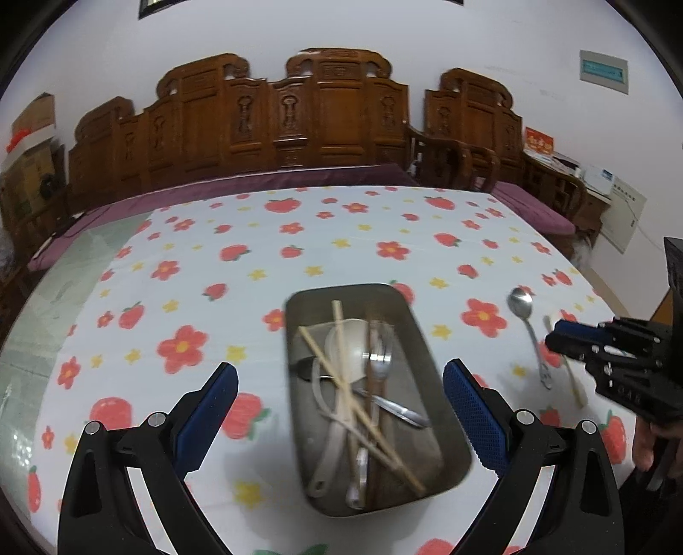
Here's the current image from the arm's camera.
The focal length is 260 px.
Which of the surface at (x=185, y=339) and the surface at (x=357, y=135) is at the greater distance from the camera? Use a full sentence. Between the surface at (x=185, y=339) and the surface at (x=357, y=135), the greater distance from the camera belongs to the surface at (x=357, y=135).
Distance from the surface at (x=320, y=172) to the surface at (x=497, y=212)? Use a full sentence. The 3D distance between the surface at (x=497, y=212) and the surface at (x=320, y=172) comes to 30.2 inches.
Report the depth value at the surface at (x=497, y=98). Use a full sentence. By my estimate, the surface at (x=497, y=98) is 40.6 inches from the camera.
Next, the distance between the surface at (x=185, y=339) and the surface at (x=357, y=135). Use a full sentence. Measured in 3D, the distance from the surface at (x=185, y=339) to the surface at (x=357, y=135) is 47.4 inches.
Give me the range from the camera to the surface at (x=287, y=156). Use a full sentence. The surface at (x=287, y=156) sits 44.2 inches from the camera.
